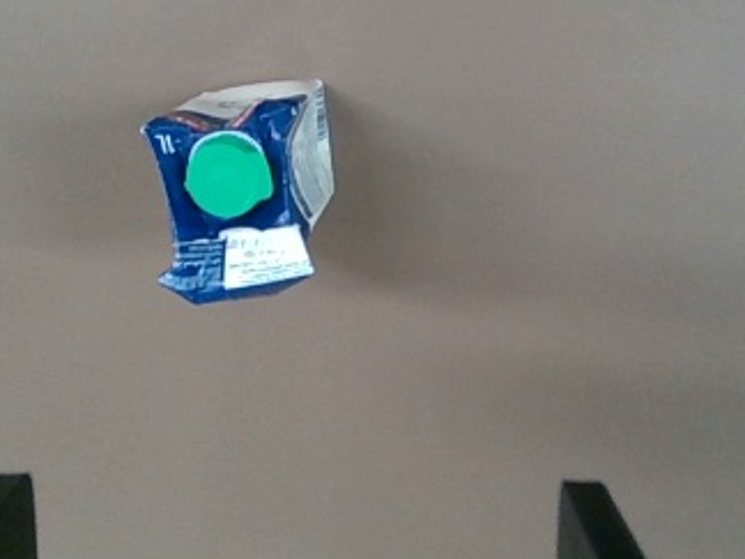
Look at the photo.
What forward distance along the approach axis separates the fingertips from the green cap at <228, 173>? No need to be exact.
0.19 meters
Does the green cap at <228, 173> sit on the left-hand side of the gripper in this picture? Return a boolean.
True
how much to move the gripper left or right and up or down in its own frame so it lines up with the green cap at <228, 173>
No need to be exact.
0.04 meters left and 0.04 meters up
